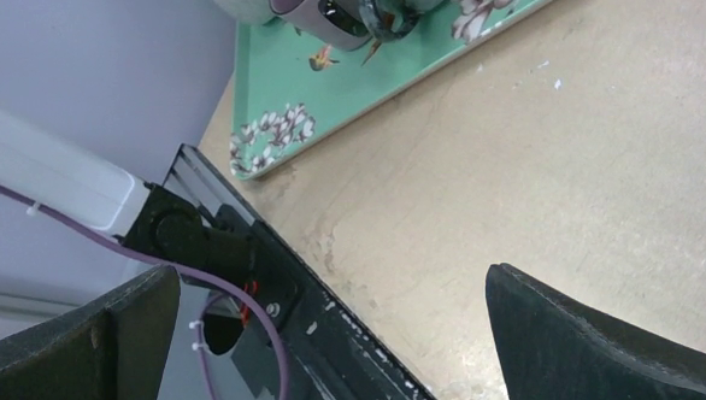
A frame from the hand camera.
How much farther from the viewer is the spot at pixel [106, 10] than the spot at pixel [356, 60] (centimetres)? Just the number. 11.7
whats closer to the camera the spot at pixel [413, 307] or the spot at pixel [310, 24] spot at pixel [413, 307]
Depth estimate for the spot at pixel [598, 234], please. Use centimetres. Just the number. 32.0
i need the depth for the spot at pixel [602, 58]
Use centimetres. Just the number. 35.1
Range to the spot at pixel [87, 78] (centimetres)? Just the number. 67.0
